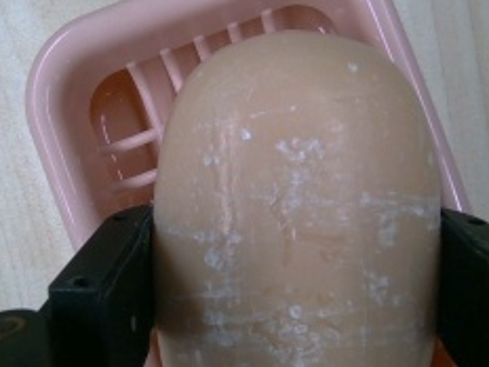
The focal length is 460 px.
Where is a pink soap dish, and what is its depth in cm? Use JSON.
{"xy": [114, 64], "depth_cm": 10.1}
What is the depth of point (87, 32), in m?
0.097
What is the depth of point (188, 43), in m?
0.102
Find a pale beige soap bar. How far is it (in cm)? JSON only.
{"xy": [298, 199], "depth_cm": 7.0}
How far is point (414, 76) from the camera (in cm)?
9.2
